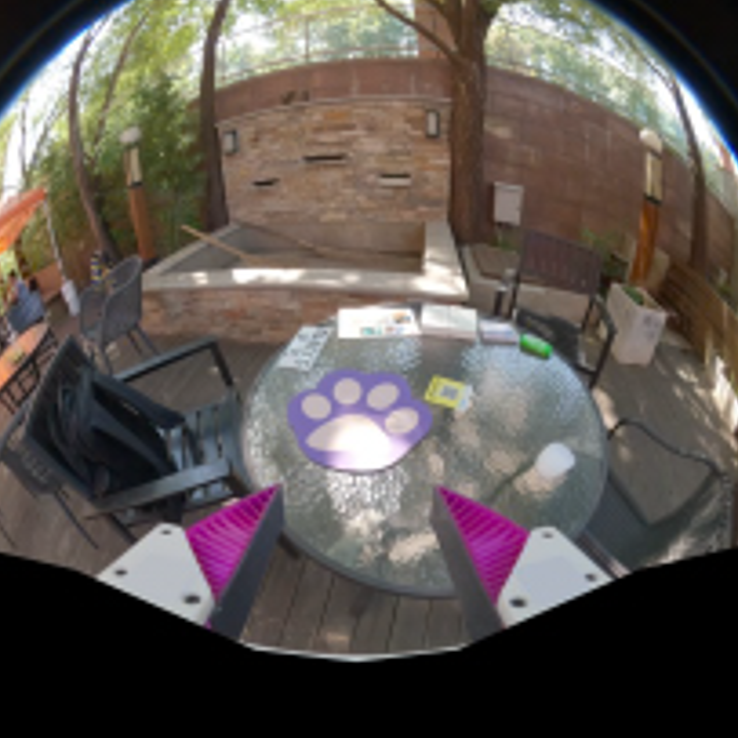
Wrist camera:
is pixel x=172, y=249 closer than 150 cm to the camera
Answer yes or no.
no
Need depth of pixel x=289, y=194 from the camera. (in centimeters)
Along the camera's viewing axis, pixel x=289, y=194 is 318.4 cm out.
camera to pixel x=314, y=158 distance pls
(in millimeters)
Pixel x=314, y=158 has a depth from the camera of 2860 mm.
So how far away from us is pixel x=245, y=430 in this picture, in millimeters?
The z-distance from the camera to pixel x=245, y=430 is 580 mm.
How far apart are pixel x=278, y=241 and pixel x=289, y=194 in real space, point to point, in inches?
The straight-line distance between pixel x=278, y=241 and pixel x=289, y=194 is 24.3 in.
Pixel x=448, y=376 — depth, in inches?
From where the picture was taken, pixel x=448, y=376 is about 27.7 in away.
